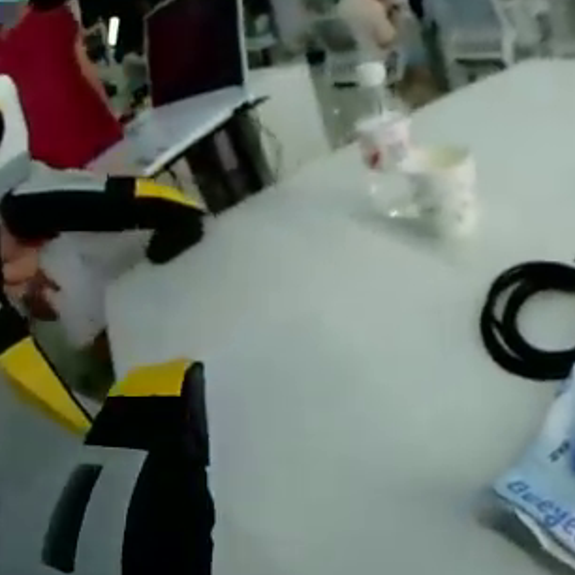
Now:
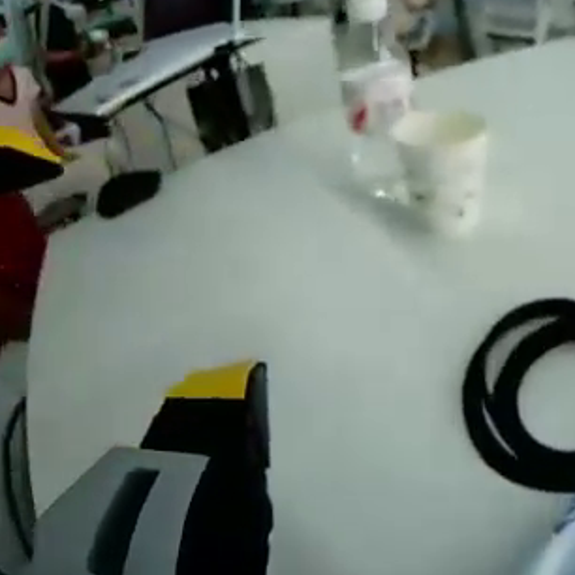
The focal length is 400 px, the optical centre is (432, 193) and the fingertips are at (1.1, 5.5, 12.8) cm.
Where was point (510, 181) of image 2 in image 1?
[496, 192]
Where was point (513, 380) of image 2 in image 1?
[512, 313]
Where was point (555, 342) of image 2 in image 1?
[537, 288]
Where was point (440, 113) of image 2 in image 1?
[435, 148]
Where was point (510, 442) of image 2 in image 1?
[515, 350]
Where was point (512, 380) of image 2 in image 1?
[512, 313]
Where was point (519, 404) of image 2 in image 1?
[518, 327]
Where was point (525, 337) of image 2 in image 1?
[517, 287]
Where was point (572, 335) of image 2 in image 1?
[548, 284]
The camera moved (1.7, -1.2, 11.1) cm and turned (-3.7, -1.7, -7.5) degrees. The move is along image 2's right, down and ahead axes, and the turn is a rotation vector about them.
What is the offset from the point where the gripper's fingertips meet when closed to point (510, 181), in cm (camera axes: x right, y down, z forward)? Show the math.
Same point in image 1: (496, 192)
Lens distortion: small
With the camera's turn undone = (496, 192) rotated by (3.7, 1.7, 7.5) degrees = (510, 175)
Disparity in y = 175 - 181 = -6 px, too small to triangulate
Depth by eye ≈ 36.3 cm
Right of the camera = (x - centre x) * depth / focal length = (510 - 432) * 36.3 / 400 = 7.1 cm
Down from the camera = (y - centre y) * depth / focal length = (181 - 193) * 36.3 / 400 = -1.1 cm
Offset = (right, down, depth) - fingertips = (7.1, -1.1, 36.3) - (1.1, 5.5, 12.8) = (6.0, -6.6, 23.5) cm
Between the fingers? no
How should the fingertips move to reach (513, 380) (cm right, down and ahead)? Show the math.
Same point in image 1: (512, 313)
Lens distortion: too large to triangulate
Depth by eye ≈ 17.6 cm
Right of the camera ≈ 4.0 cm
Down from the camera ≈ 9.1 cm
Offset = (right, down, depth) - fingertips = (4.0, 9.1, 17.6) - (1.1, 5.5, 12.8) = (2.9, 3.6, 4.8) cm
Between the fingers? no
